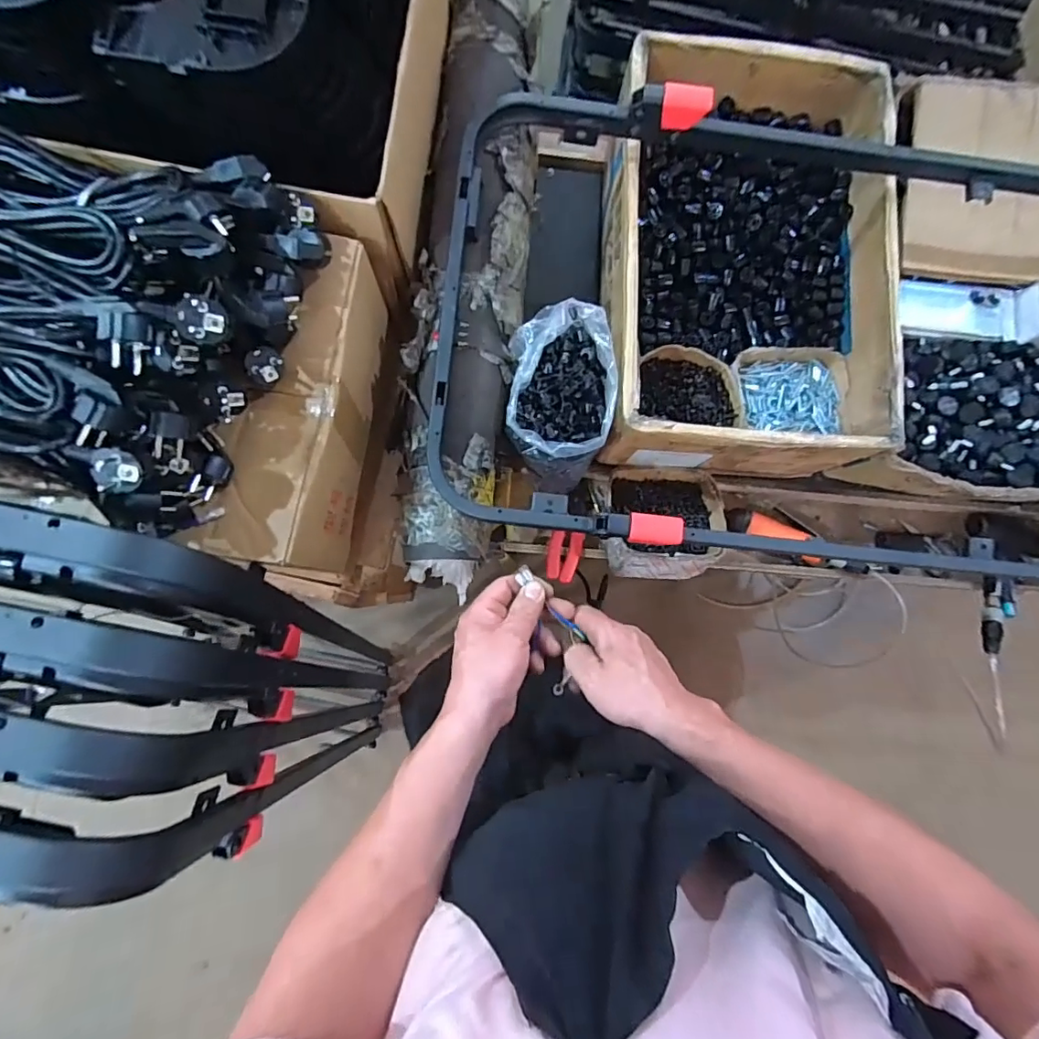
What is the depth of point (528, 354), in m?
0.628
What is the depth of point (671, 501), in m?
0.713
